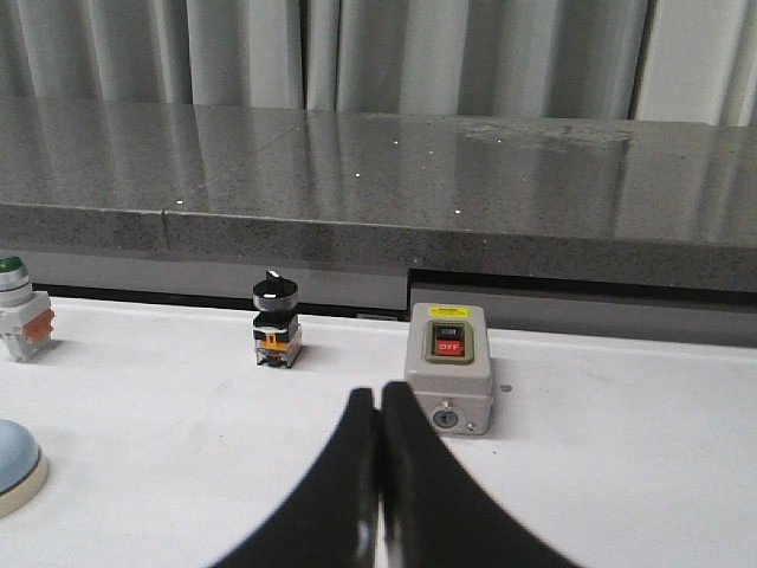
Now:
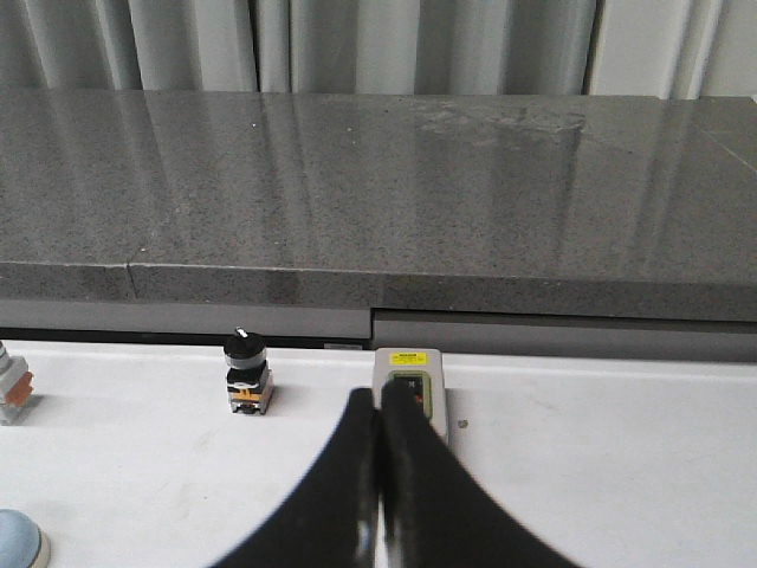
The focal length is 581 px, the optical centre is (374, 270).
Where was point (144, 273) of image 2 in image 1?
[179, 222]
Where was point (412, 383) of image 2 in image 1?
[452, 332]
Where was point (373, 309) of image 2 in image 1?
[411, 272]
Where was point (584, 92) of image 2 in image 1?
[631, 119]
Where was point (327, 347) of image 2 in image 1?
[359, 317]
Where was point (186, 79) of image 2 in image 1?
[234, 97]
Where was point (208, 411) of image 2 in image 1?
[232, 362]
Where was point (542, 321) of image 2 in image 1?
[594, 293]
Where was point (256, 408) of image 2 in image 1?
[282, 361]
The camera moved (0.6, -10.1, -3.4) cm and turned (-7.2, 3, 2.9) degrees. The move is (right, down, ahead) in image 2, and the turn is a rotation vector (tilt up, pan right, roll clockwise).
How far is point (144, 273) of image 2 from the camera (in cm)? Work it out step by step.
Same point in image 1: (179, 222)
Lens distortion: small
Corrected for the turn = (179, 222) rotated by (7.2, -3, -2.9) degrees = (137, 157)
Shift in y = 157 − 273 = -116 px
Pixels from centre = 157 − 270 = -113 px
Depth = (focal length × move down − pixels from centre × move ahead) / shift = (581 × (-10.1) − (-113) × (-3.4)) / (-116) = (-5868.1 − 384.2) / (-116) = -6252.3 / (-116) = 53.9 cm
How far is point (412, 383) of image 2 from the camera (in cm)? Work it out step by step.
Same point in image 1: (452, 332)
Lens distortion: small
Corrected for the turn = (452, 332) rotated by (7.2, -3, -2.9) degrees = (422, 255)
Shift in y = 255 − 383 = -128 px
Pixels from centre = 255 − 270 = -15 px
Depth = (focal length × move down − pixels from centre × move ahead) / shift = (581 × (-10.1) − (-15) × (-3.4)) / (-128) = (-5868.1 − 51) / (-128) = -5919.1 / (-128) = 46.2 cm
